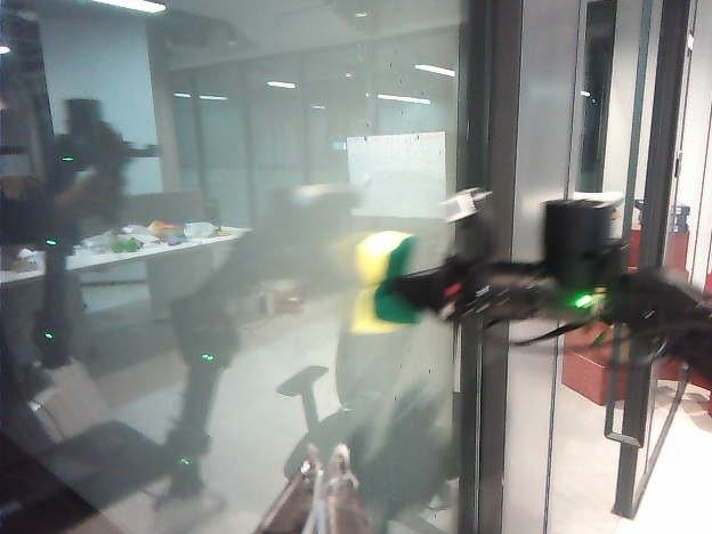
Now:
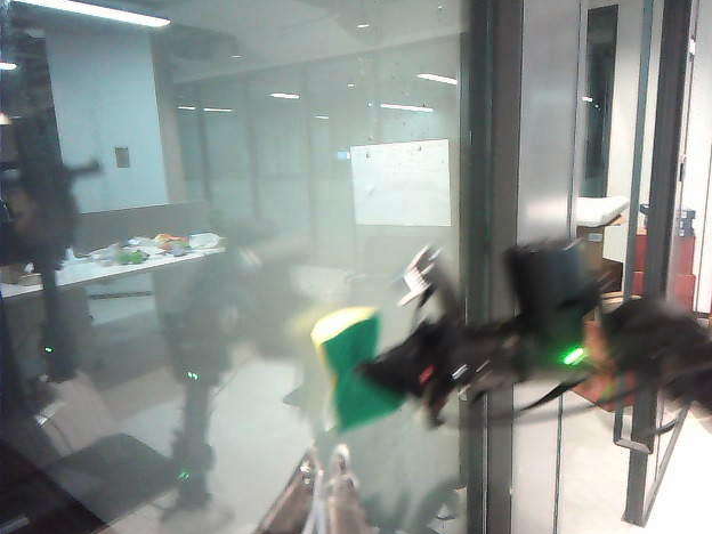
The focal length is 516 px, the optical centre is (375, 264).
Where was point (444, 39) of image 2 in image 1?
[443, 29]
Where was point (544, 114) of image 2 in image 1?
[542, 107]
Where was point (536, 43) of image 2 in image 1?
[535, 35]
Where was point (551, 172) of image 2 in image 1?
[548, 166]
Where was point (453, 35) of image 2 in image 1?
[452, 26]
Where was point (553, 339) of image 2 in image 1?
moved
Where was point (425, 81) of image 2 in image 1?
[423, 72]
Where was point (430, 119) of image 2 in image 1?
[428, 110]
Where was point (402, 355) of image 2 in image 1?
moved
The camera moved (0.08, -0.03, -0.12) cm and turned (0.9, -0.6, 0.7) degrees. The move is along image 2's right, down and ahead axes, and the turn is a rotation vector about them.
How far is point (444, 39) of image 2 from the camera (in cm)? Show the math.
In image 1: (443, 29)
Lens distortion: small
With the camera's turn undone = (443, 29) rotated by (-0.9, 0.6, -0.7) degrees = (445, 38)
Disparity in x = 445 - 444 = 1 px, too small to triangulate
Depth by eye ≈ 67.2 cm
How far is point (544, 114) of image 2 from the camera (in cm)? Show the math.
In image 1: (542, 107)
Lens distortion: small
With the camera's turn undone = (542, 107) rotated by (-0.9, 0.6, -0.7) degrees = (545, 113)
Disparity in x = 545 - 544 = 1 px, too small to triangulate
Depth by eye ≈ 74.8 cm
